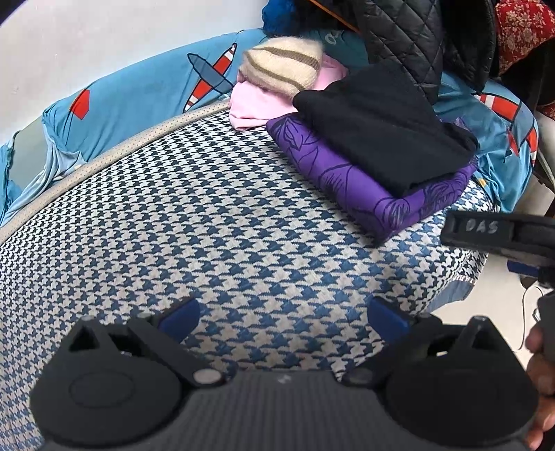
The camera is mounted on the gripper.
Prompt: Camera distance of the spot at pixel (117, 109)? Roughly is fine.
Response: 42cm

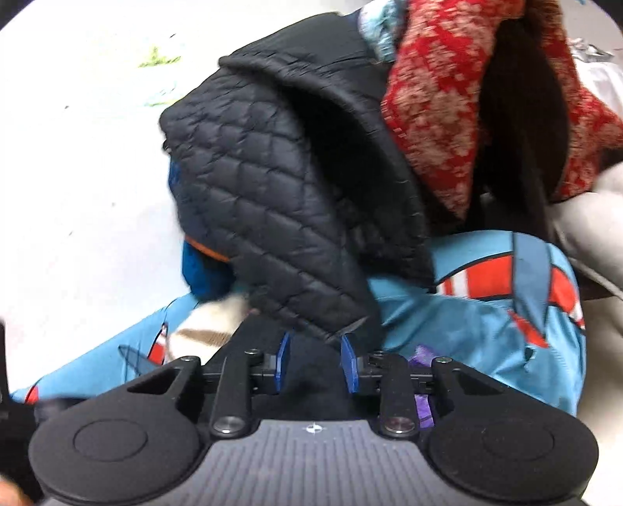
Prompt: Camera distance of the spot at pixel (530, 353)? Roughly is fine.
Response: 16cm

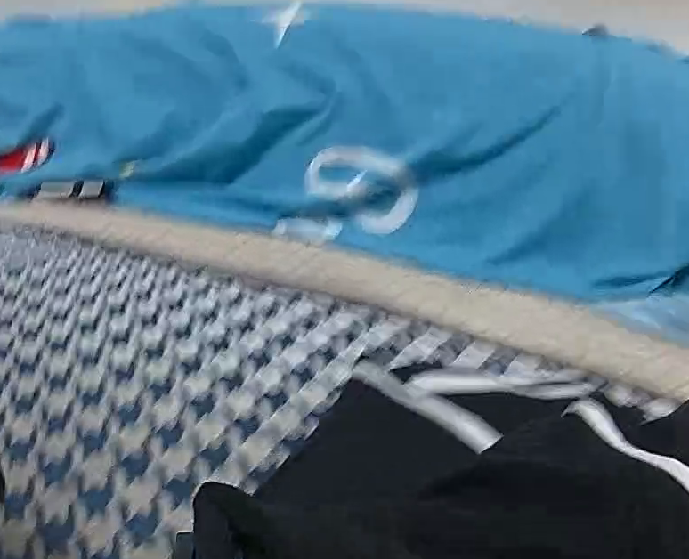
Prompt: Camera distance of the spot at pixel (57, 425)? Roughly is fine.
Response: 26cm

